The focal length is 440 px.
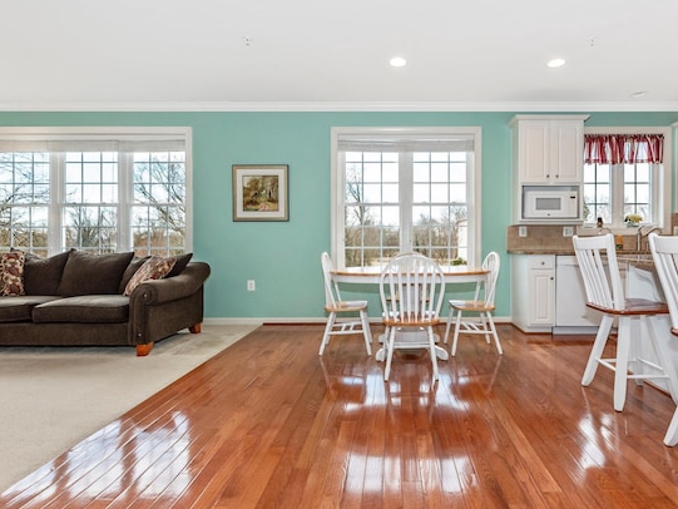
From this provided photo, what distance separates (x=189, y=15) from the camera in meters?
3.12

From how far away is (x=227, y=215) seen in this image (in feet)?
17.1

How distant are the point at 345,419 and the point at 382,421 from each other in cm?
20

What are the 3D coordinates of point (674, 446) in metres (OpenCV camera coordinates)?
(1.53, 0.88, 2.00)

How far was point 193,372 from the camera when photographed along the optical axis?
10.7 feet

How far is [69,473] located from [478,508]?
161 cm

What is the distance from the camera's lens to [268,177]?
17.0 feet

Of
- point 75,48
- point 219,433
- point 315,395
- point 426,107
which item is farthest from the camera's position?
point 426,107

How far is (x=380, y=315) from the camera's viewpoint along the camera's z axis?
5147mm

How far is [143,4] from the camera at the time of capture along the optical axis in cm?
297

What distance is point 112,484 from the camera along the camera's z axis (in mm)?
1732

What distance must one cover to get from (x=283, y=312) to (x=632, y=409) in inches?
140

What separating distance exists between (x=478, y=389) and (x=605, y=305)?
0.92 metres

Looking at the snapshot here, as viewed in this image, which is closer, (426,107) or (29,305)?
(29,305)

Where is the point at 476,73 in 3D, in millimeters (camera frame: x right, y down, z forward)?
(1304, -1711, 4119)

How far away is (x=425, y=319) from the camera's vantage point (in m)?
3.05

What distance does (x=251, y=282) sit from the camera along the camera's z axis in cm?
520

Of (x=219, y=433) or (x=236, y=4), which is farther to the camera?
(x=236, y=4)

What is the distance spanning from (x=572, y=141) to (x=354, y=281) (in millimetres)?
3048

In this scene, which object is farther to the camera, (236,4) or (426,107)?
(426,107)

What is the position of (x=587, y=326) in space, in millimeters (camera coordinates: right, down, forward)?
(2574, 745, 4538)

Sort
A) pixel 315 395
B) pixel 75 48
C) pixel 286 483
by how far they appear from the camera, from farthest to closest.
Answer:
pixel 75 48, pixel 315 395, pixel 286 483

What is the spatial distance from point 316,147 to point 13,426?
12.6 feet
